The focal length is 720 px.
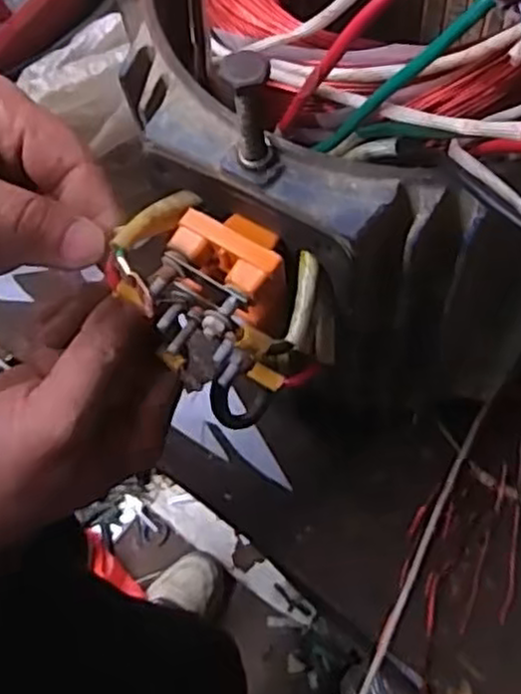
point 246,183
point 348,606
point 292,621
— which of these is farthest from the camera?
point 292,621

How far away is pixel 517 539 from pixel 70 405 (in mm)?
282

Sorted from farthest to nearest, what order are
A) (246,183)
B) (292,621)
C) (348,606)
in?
1. (292,621)
2. (348,606)
3. (246,183)

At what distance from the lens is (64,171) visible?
0.270 m

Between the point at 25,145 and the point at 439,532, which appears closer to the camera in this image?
the point at 25,145

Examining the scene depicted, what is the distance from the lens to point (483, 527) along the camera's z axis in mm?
439

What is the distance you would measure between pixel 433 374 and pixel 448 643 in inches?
5.71

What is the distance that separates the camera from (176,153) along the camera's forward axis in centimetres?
25.0

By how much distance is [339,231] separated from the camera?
0.764ft

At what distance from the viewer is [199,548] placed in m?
1.281

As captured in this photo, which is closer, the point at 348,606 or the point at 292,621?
the point at 348,606

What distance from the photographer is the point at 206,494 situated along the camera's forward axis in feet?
1.544

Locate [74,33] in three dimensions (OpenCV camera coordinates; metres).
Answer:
(-0.121, -0.203, 0.450)

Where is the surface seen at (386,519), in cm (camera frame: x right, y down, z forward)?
(7.6, 10.0, 45.0)

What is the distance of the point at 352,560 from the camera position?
444mm

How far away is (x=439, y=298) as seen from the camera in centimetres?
27.9

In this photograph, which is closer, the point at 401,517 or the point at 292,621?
the point at 401,517

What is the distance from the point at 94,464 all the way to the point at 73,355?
0.048 m

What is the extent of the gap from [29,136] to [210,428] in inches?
10.15

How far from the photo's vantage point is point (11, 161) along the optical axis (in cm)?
26.5

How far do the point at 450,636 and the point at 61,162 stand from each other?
0.327 m

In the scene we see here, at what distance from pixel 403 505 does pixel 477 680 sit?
9.5 cm

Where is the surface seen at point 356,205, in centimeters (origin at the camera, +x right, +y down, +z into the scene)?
(3.2, -4.7, 23.5)
